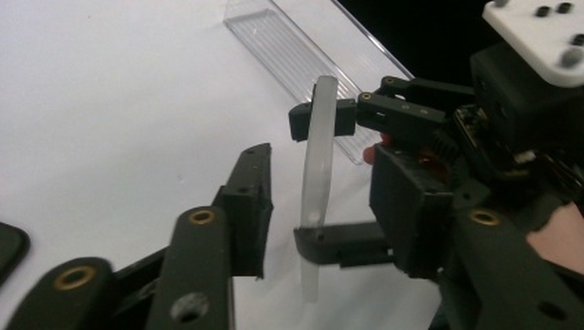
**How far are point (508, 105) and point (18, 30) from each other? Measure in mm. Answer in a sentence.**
The straight-line distance between point (508, 105) and point (18, 30) is 371mm.

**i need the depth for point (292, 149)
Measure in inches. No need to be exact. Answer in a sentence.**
Point (292, 149) appears at a camera distance of 12in.

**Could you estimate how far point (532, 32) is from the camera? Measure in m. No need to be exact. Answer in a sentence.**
In camera coordinates, point (532, 32) has a depth of 0.12m.

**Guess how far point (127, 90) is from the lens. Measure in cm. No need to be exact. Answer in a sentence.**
From where the picture was taken, point (127, 90) is about 28cm away.

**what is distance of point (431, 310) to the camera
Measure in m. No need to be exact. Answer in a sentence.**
Relative to the camera, point (431, 310) sits at a depth of 0.29m.

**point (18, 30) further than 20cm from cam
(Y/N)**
Y

